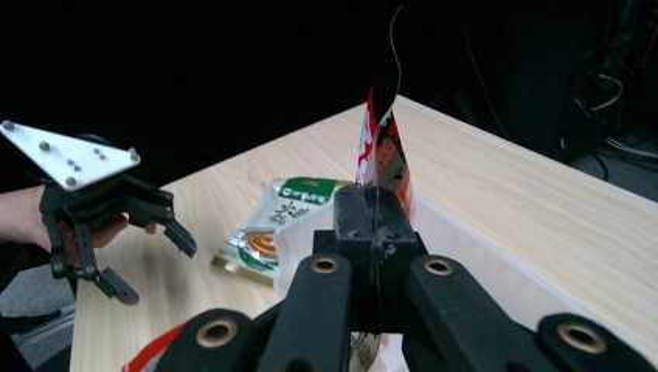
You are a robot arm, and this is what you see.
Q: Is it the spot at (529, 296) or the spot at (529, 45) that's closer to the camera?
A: The spot at (529, 296)
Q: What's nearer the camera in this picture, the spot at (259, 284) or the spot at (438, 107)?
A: The spot at (259, 284)
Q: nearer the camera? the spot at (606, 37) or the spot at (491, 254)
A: The spot at (491, 254)
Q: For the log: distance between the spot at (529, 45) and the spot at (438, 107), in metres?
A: 0.443 metres
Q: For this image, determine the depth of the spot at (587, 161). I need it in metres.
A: 1.447 metres
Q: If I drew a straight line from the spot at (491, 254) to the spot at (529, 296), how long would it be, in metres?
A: 0.036 metres
